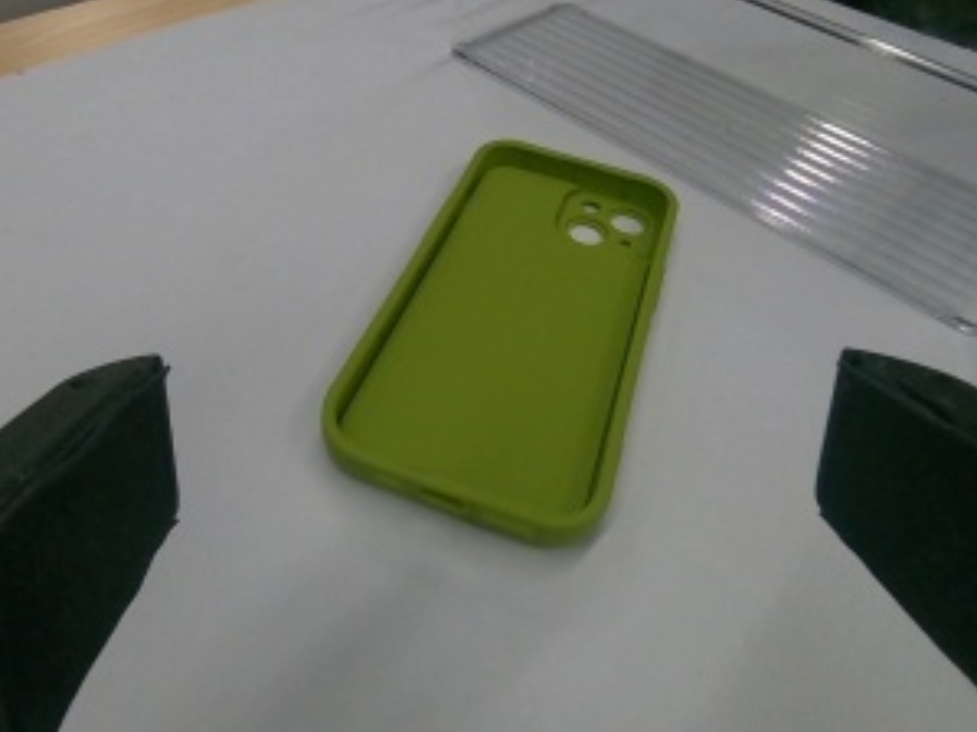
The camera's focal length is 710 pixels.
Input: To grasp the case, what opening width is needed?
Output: 0.076 m
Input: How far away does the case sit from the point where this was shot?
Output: 0.218 m
